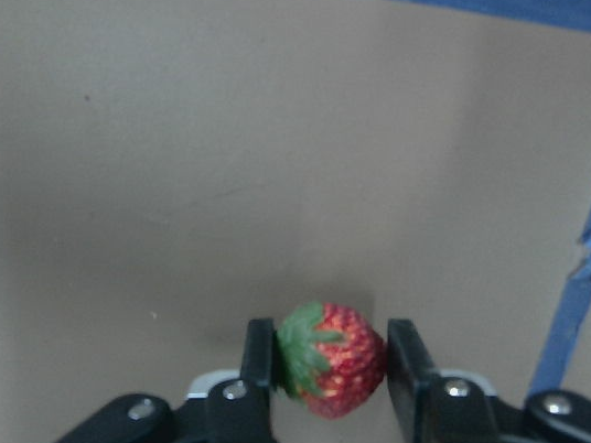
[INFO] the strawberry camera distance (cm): 13.2
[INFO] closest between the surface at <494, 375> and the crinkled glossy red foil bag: not in the image
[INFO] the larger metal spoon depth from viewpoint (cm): not in this picture
